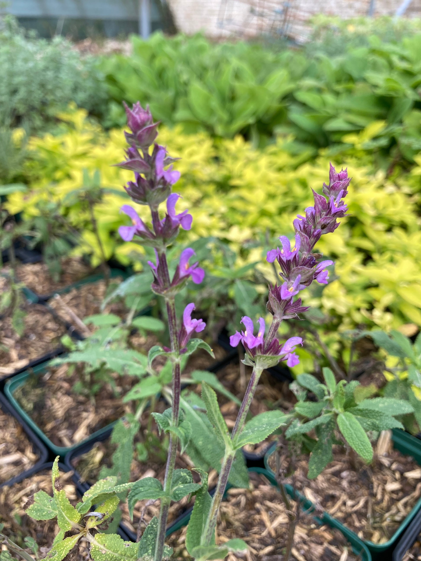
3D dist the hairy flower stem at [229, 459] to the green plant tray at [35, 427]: 24cm
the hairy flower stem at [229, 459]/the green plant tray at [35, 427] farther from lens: The green plant tray
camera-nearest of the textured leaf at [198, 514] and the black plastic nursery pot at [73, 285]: The textured leaf
